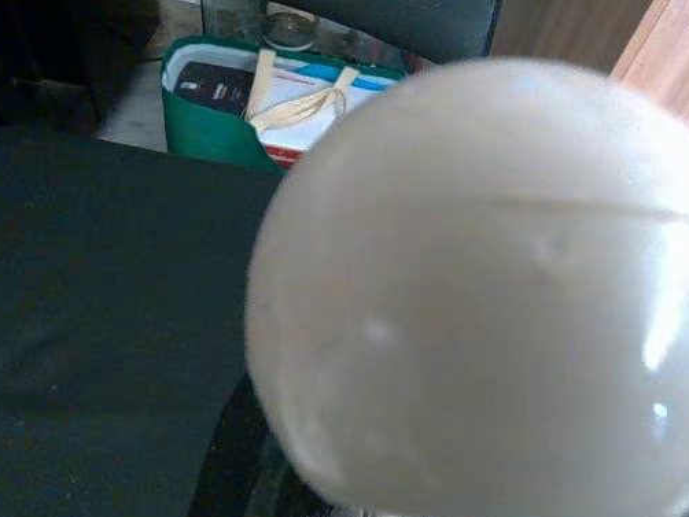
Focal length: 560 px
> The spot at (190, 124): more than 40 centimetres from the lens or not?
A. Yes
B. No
A
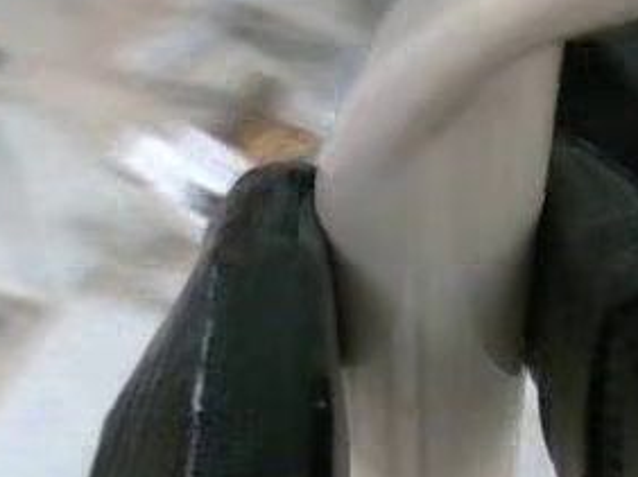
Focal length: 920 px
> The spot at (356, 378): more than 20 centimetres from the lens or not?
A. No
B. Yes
A
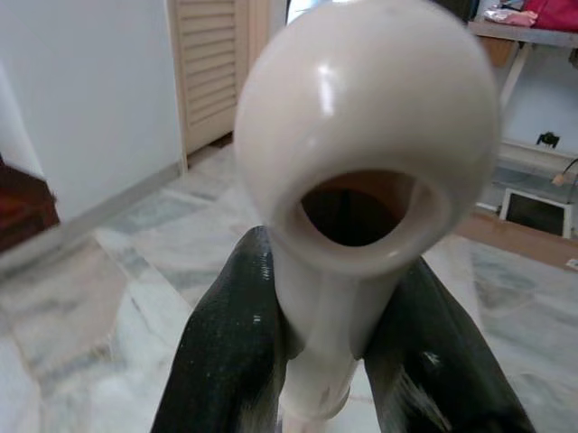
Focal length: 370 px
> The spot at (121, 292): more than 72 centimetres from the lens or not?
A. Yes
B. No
A
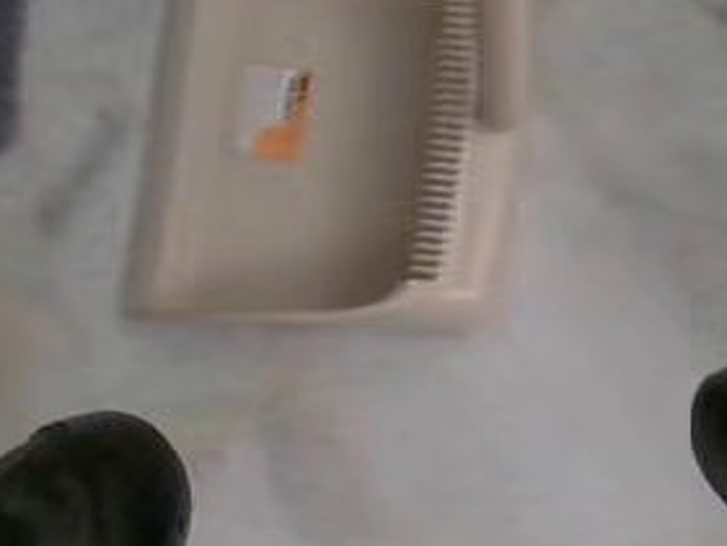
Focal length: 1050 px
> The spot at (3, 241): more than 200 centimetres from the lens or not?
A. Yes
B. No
B
